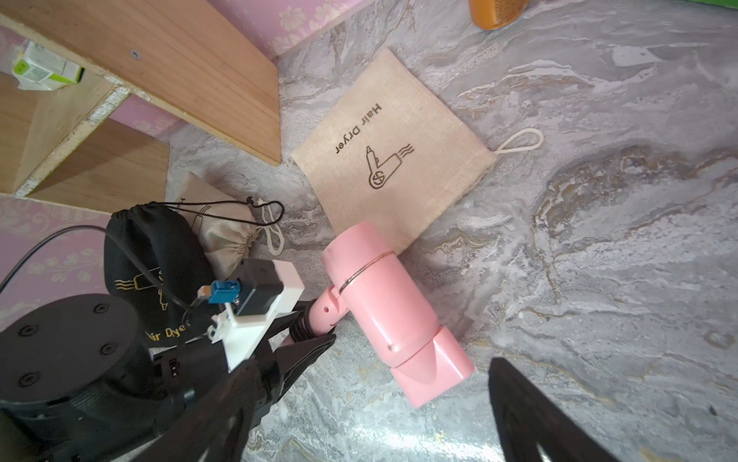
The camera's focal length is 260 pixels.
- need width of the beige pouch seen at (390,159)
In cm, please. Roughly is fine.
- 21 cm or so.
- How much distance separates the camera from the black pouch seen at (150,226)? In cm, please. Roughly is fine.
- I'd estimate 36 cm.
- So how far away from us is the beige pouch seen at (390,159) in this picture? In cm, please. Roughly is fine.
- I'd say 35 cm.
